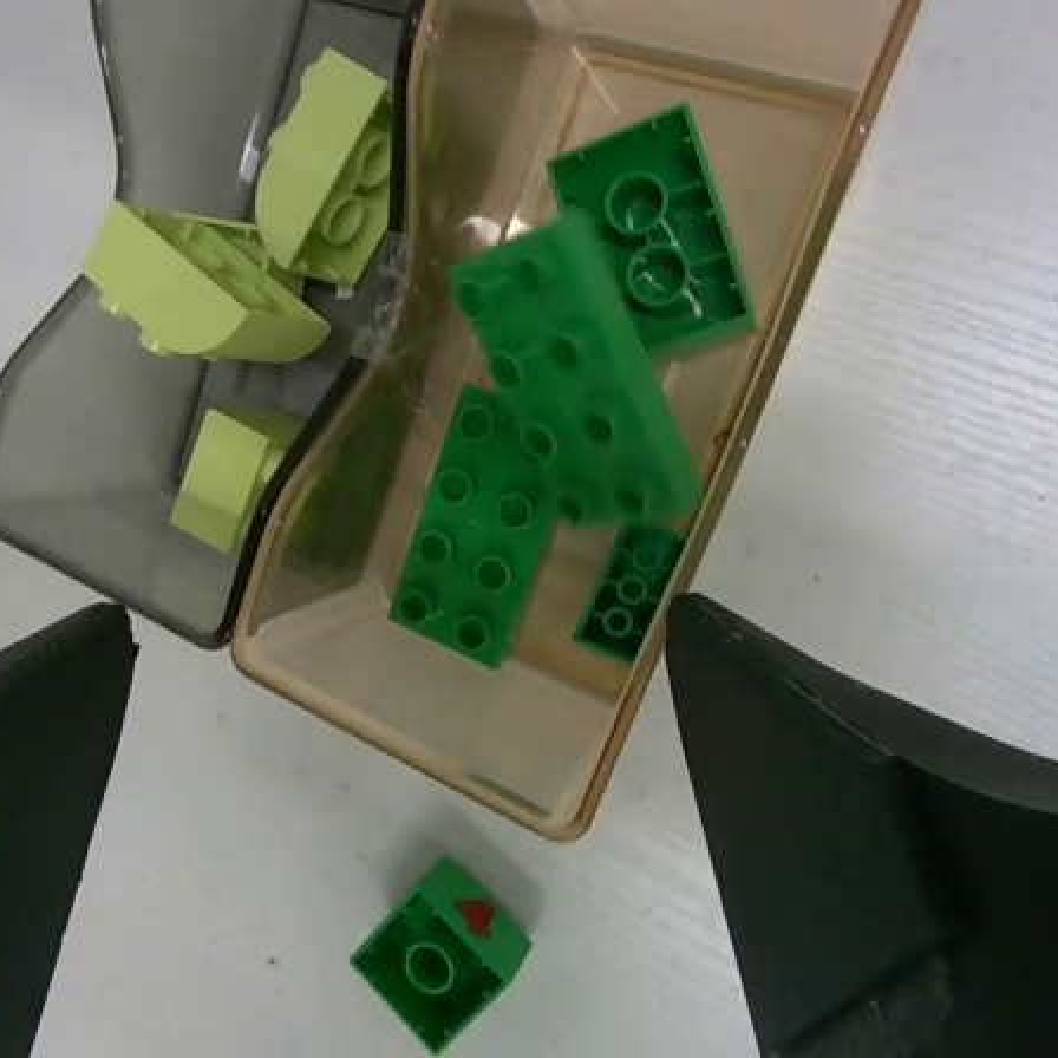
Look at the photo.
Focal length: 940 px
Query: To place the small green lego seen at (442, 957) at the green brick seen at (544, 303), would a person move it down or up in the picture?
(A) down (B) up
Result: (B)
Query: Is the green brick seen at (544, 303) under 60 mm wide?
(A) No (B) Yes
Result: (B)
